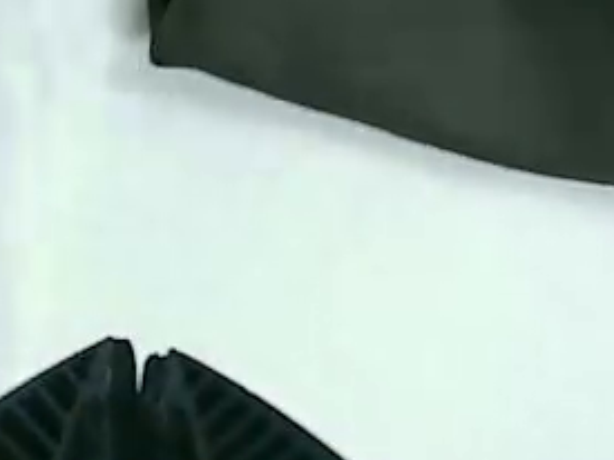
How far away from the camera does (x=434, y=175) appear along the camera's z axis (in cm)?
25.2

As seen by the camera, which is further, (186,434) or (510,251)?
(510,251)

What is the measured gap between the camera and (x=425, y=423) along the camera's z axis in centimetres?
27.0

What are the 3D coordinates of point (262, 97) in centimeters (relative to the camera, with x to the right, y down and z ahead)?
(-1.1, -3.2, 23.9)

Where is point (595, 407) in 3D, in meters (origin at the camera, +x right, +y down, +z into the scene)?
(0.076, 0.047, 0.277)

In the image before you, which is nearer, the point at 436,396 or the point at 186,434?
the point at 186,434

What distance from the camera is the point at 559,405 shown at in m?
0.276

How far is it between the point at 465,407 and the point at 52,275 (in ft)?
0.373

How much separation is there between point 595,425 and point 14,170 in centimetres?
16.7

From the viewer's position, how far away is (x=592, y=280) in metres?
0.267

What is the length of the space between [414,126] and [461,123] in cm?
1.1

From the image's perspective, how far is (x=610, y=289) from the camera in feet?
0.882

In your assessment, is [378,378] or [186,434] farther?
[378,378]

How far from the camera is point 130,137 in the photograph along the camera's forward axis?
236mm

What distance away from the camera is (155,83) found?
9.18 inches

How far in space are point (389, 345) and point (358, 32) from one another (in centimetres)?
8.3

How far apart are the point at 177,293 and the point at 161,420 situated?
12.5cm

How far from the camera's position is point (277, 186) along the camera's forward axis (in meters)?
0.245

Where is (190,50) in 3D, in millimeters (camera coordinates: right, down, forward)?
(-25, -39, 218)

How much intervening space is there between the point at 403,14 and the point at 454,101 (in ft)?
0.076

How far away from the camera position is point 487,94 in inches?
9.18
